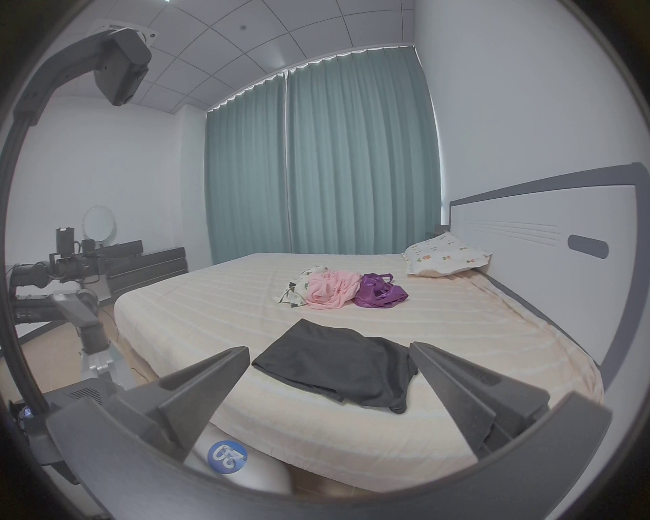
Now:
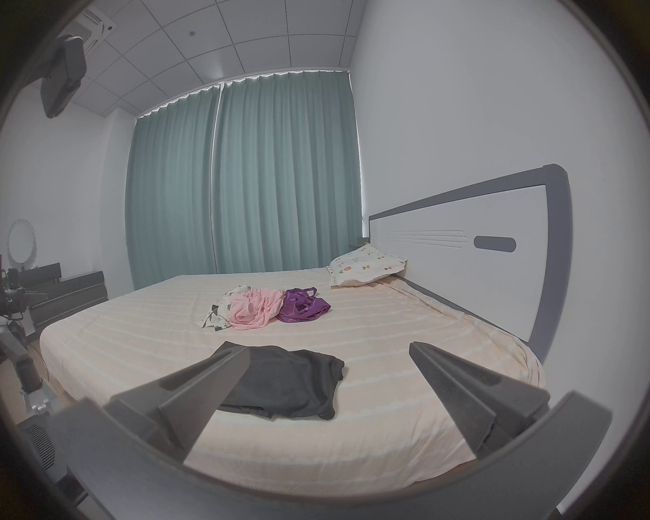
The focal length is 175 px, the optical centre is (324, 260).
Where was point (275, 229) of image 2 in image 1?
[349, 212]
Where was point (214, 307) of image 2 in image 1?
[292, 284]
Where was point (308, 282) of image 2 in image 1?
[384, 268]
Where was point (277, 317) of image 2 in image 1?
[353, 300]
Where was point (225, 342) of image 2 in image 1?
[302, 320]
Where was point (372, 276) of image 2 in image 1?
[453, 268]
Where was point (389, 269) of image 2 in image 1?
[472, 262]
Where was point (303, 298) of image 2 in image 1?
[381, 283]
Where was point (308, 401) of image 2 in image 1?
[382, 391]
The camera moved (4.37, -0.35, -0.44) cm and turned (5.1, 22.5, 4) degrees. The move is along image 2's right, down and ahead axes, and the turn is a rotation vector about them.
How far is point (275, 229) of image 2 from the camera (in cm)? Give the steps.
Match in image 1: (349, 212)
Lens distortion: small
With the camera's turn undone = (349, 212) rotated by (-5.1, -22.5, -4) degrees = (276, 228)
Shift in x = 276 - 275 = 1 px, too small to triangulate
Depth by eye ≈ 186.2 cm
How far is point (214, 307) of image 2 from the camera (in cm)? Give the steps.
Match in image 1: (292, 284)
Lens distortion: too large to triangulate
Depth by eye ≈ 63.0 cm
